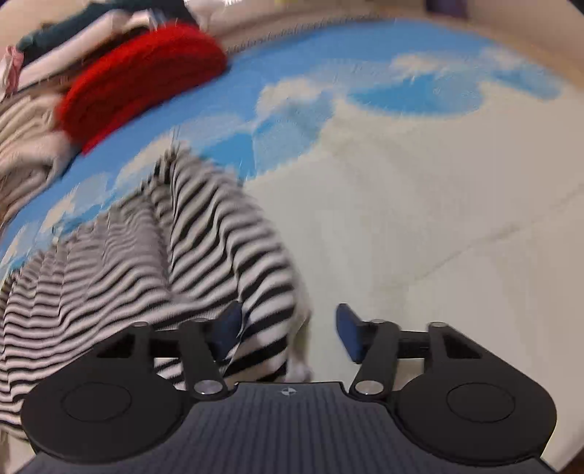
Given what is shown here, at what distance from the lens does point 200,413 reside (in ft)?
0.155

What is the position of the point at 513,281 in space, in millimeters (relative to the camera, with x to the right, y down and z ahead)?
(165, 26, 152)

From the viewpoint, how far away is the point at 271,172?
302 millimetres

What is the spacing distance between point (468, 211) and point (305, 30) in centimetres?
111.9

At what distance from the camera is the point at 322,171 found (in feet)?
0.916

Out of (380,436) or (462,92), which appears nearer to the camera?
(380,436)

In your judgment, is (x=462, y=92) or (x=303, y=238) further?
(x=462, y=92)

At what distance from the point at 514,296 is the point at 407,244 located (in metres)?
0.096

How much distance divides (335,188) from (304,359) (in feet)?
0.530

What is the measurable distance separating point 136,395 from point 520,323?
211mm

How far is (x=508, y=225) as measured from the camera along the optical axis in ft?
0.585

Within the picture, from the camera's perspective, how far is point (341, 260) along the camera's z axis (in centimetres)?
20.8

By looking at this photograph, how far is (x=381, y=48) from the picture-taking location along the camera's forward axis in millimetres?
535

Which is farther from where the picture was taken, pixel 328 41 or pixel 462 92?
pixel 328 41

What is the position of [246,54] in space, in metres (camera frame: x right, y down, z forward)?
(-0.160, -0.696, 0.809)

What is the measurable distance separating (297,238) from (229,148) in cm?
21.1

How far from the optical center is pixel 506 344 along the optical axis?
5.10 inches

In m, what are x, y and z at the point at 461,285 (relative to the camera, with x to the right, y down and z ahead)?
(0.121, 0.028, 0.165)

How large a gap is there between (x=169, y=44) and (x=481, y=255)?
0.861 metres

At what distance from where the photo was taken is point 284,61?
615 millimetres

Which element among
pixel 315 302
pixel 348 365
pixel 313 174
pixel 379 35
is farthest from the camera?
pixel 379 35

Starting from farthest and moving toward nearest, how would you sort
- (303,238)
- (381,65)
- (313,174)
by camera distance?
1. (381,65)
2. (313,174)
3. (303,238)

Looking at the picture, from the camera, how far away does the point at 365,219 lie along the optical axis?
22.6 cm
